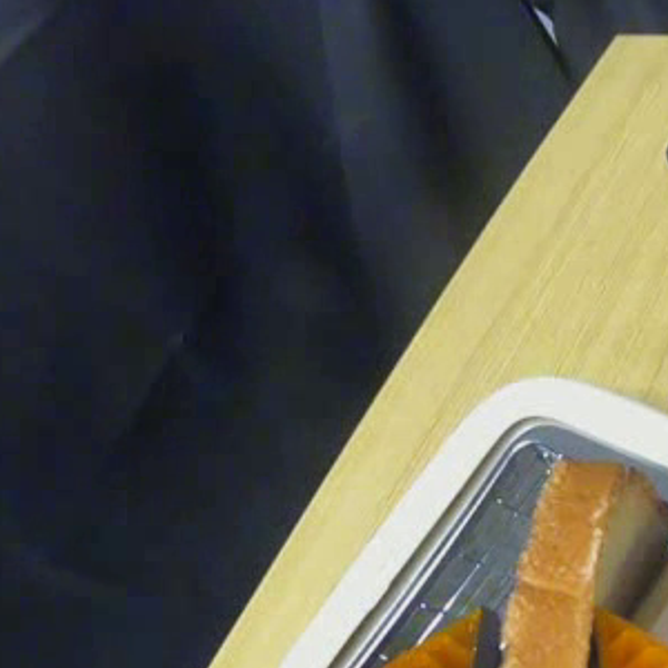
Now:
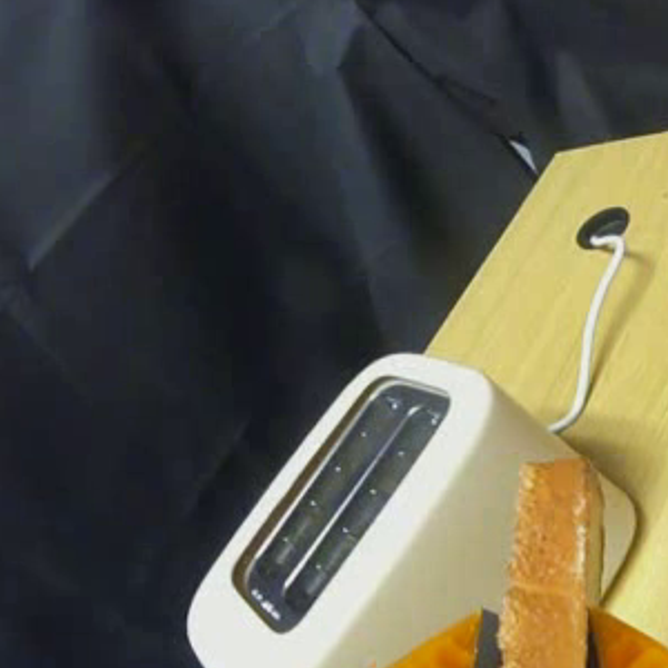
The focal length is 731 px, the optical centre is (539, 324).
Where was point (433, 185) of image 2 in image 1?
[434, 45]
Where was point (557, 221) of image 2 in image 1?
[634, 126]
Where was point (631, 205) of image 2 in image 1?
out of view
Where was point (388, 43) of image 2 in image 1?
out of view
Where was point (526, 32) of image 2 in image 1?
out of view
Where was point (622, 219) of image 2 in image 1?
out of view
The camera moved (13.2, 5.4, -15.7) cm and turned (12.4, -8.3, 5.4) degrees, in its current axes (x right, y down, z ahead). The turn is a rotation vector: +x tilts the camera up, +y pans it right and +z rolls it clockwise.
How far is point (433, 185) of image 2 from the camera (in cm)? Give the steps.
In image 1: (434, 45)
Lens distortion: too large to triangulate
Depth ≈ 111.8 cm
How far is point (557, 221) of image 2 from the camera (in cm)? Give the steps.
In image 1: (634, 126)
Lens distortion: too large to triangulate
Depth ≈ 76.3 cm
